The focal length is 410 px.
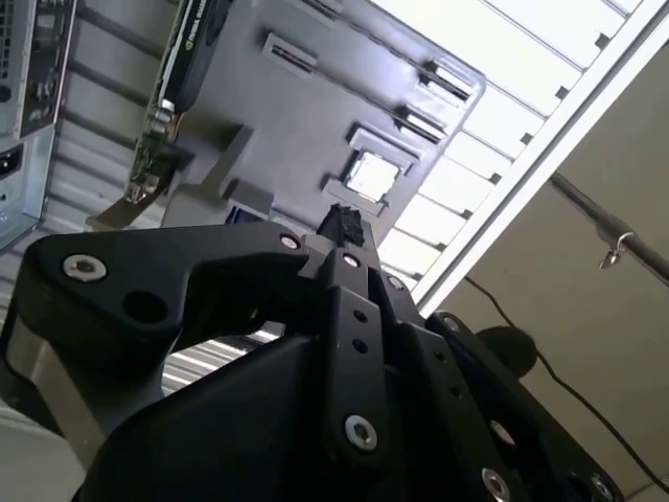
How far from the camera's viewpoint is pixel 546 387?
1744mm

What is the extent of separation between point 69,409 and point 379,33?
0.970 ft

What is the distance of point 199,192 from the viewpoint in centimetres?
21.5

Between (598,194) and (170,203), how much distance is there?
4.544ft

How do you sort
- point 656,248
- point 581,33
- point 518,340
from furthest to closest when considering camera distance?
point 518,340, point 656,248, point 581,33

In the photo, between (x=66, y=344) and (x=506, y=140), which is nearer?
(x=66, y=344)

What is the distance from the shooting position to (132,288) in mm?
70

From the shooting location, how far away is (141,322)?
6.5 cm

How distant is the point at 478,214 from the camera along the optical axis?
376 millimetres

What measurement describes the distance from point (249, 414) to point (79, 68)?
0.340 metres

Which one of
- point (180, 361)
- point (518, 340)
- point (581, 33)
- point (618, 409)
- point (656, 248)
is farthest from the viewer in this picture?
point (618, 409)

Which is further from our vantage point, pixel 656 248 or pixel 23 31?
pixel 656 248

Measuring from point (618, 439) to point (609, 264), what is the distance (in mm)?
1997

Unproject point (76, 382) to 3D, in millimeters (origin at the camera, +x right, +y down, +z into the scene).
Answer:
(-39, 20, 63)

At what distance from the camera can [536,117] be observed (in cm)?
32.7

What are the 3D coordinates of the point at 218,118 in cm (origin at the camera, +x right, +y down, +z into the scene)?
(-8.9, -10.2, 31.9)

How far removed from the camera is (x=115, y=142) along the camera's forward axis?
1.106 feet

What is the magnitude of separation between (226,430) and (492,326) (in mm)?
1641

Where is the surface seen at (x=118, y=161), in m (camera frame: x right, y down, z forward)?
(-0.181, -0.075, 0.346)

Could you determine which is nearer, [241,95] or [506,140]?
[241,95]

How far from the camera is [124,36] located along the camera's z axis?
29.5 cm

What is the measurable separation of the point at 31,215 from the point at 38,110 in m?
0.116

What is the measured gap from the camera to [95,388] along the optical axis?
0.063 meters
